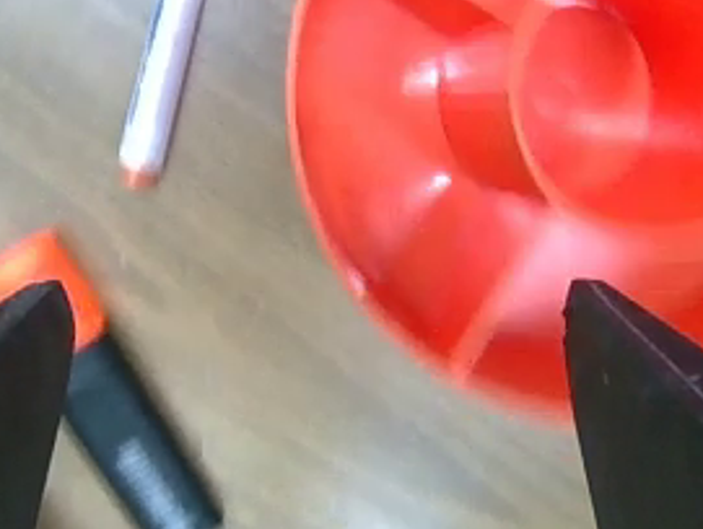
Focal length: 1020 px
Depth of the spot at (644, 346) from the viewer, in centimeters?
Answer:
~11.4 centimeters
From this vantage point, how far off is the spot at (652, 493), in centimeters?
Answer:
~10.9 centimeters
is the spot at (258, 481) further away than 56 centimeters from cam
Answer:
No
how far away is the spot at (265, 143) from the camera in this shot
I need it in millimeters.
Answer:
~308 millimeters
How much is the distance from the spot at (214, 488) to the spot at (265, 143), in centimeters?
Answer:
~10.9 centimeters
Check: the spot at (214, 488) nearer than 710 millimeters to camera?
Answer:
Yes
